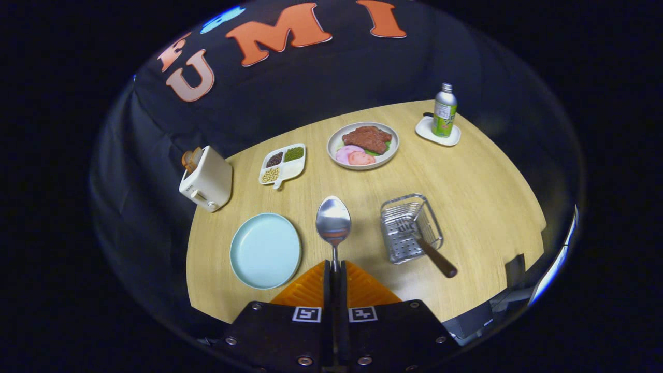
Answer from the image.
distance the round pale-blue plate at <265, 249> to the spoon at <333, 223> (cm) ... 29
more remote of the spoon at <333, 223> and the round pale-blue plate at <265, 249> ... round pale-blue plate
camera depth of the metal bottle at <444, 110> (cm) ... 33
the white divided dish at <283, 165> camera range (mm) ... 522
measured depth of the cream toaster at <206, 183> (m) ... 0.41
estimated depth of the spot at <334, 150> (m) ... 0.49
